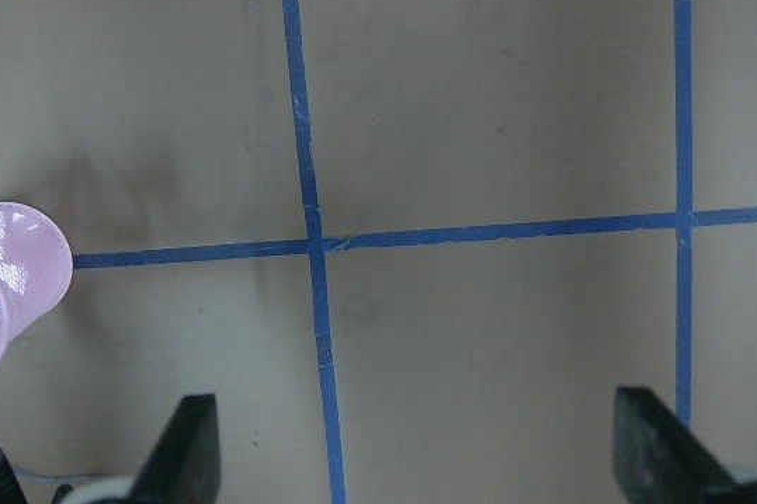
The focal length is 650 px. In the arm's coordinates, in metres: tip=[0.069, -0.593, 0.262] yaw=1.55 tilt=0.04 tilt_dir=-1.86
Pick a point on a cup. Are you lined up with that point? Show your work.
Cup: at (6, 246)
Going straight down, the gripper lands at: (399, 217)
Offset right in the image ≈ -0.228 m
Offset up in the image ≈ -0.004 m
Image right, in the arm's axes = (cos(yaw), sin(yaw)) = (cos(1.55), sin(1.55)) = (0.021, 1.000)
Image up, in the arm's axes = (-sin(yaw), cos(yaw)) = (-1.000, 0.021)
Move = offset right × image right + offset up × image up = -0.228 × (0.021, 1.000) + (-0.004) × (-1.000, 0.021) = (-0.001, -0.228) m
Goal = tip + move = (0.069, -0.593) + (-0.001, -0.228) = (0.068, -0.821) m
Length of the move = √((-0.001)² + (-0.228)²) = 0.228 m
Lined up (within 0.02 m)? 0.228 ≥ 0.02, so no
